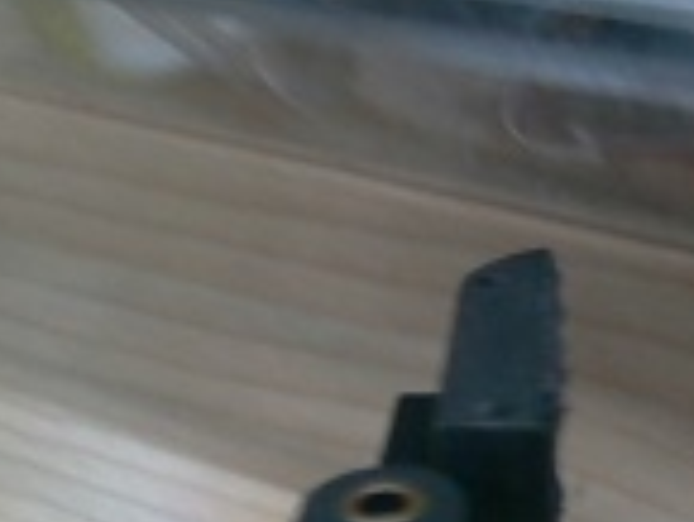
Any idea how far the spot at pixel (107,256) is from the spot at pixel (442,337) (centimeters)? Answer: ~7.6 cm
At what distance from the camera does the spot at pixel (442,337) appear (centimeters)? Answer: ~19.0 cm
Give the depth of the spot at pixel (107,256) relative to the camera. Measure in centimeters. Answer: ~22.6 cm
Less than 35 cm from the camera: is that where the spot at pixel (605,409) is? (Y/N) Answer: Y
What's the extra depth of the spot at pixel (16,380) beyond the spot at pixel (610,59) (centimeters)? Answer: ~9.7 cm
